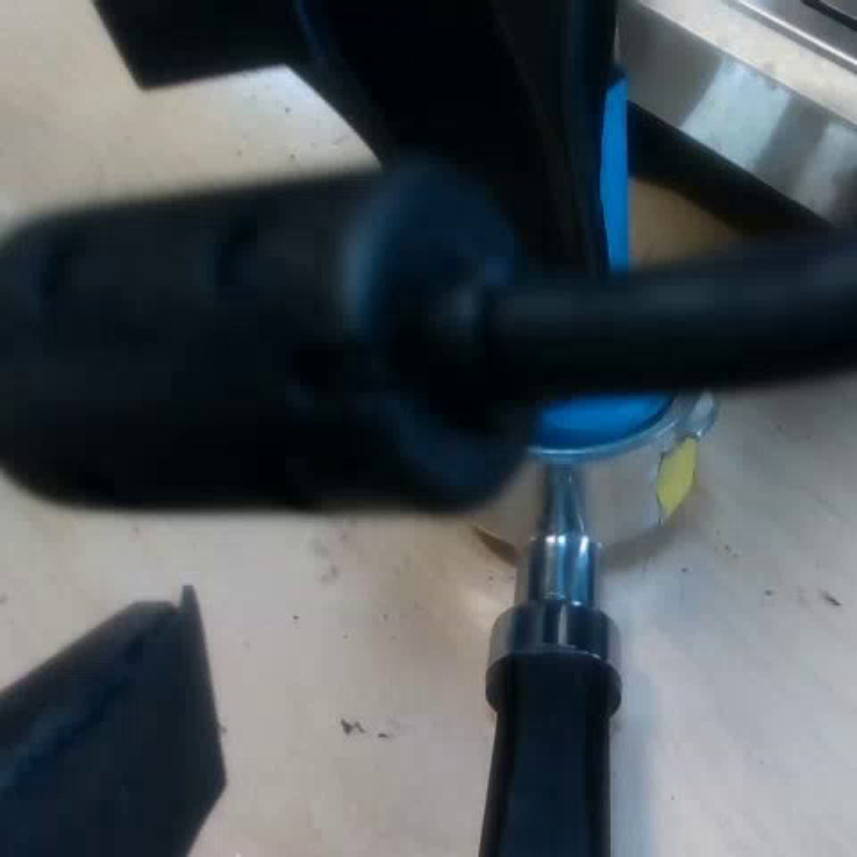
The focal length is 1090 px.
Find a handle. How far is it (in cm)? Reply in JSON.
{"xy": [554, 700], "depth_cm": 19.6}
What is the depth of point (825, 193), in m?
0.279
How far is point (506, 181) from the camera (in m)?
0.171
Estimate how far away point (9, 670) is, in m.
0.221
